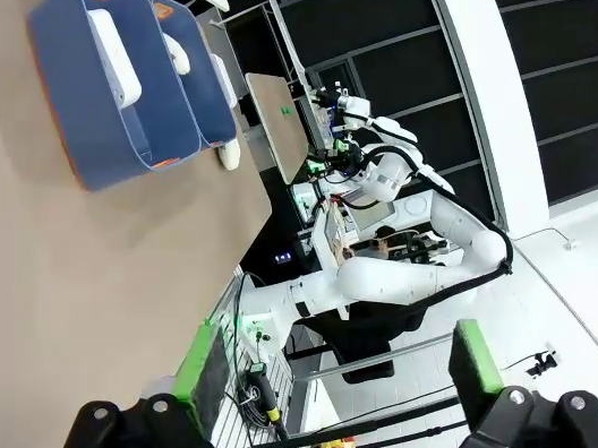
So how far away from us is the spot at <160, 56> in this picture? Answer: 55.7 centimetres
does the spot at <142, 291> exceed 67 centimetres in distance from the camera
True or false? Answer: false
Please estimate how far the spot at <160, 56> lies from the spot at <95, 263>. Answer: 32.1 centimetres
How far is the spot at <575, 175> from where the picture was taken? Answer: 385.1 centimetres
